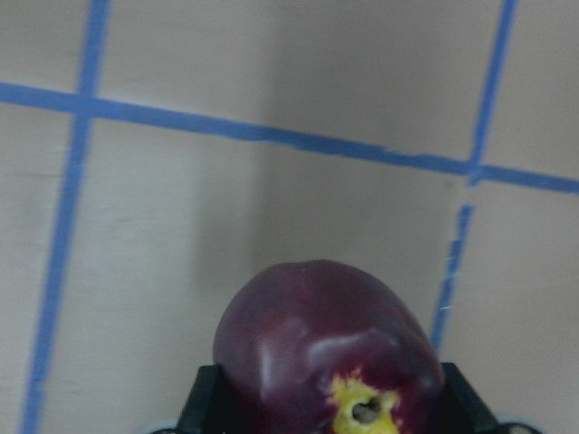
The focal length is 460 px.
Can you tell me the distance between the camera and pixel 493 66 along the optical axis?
272 mm

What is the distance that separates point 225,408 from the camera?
0.142 meters

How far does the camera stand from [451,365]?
14.6cm

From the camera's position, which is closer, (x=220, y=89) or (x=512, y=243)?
(x=220, y=89)

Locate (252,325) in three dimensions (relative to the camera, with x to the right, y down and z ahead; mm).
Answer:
(-11, 34, 142)

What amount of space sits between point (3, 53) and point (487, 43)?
10.10 inches

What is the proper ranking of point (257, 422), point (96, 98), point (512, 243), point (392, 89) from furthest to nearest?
point (512, 243), point (392, 89), point (96, 98), point (257, 422)

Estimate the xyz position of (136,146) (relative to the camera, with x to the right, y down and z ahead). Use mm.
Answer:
(-79, -37, 236)

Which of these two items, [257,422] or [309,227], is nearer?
[257,422]

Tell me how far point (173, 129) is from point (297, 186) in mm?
73

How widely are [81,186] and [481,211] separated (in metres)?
0.232

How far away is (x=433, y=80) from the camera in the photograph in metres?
0.261

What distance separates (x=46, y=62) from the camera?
0.222 m

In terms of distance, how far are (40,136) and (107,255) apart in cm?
6.8

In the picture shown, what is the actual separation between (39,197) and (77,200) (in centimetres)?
1.8

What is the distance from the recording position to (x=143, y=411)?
0.260 metres

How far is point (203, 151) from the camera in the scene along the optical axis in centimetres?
24.3

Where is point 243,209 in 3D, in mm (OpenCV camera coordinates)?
(-26, -4, 252)

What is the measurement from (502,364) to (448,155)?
148mm

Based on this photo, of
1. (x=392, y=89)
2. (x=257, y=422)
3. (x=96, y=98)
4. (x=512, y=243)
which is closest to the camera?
(x=257, y=422)

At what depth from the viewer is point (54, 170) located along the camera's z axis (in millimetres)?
232

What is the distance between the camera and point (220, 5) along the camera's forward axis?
9.21 inches

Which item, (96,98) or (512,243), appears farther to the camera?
(512,243)
